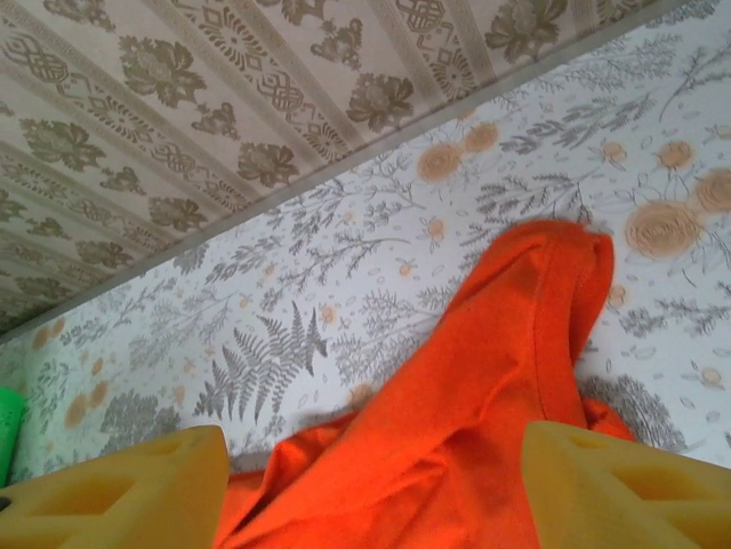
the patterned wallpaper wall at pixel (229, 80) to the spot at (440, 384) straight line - 31.5 cm.
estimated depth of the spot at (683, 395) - 24.2 cm.
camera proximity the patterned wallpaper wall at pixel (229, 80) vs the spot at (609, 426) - The spot at (609, 426).
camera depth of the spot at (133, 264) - 61.6 cm.
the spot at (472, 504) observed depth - 23.8 cm.
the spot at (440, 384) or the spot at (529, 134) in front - The spot at (440, 384).
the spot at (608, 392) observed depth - 26.1 cm.
